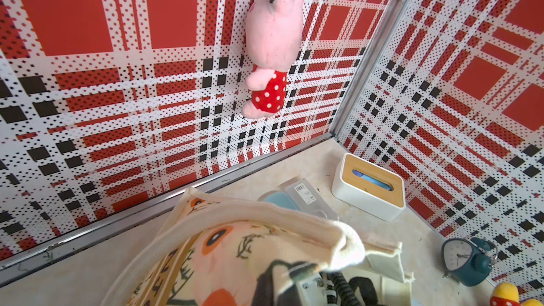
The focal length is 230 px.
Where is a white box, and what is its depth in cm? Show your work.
Position in the image: (381, 202)
Edge pixels: (335, 172), (405, 203)
Size in the image = √((405 - 335)² + (203 - 172)²) = 77 px
Real size ≈ 19.1 cm
Depth = focal length × real size / size in the image = 230 × 19.1 / 77 = 57.1 cm
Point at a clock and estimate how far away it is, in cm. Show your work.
Position in the image: (466, 259)
Edge pixels: (459, 280), (473, 237)
Size in the image = √((473 - 459)² + (280 - 237)²) = 45 px
Real size ≈ 10.0 cm
Depth = focal length × real size / size in the image = 230 × 10.0 / 45 = 51.1 cm
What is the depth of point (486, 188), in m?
0.58
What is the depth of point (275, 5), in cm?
30.4
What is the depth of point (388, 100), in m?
0.70
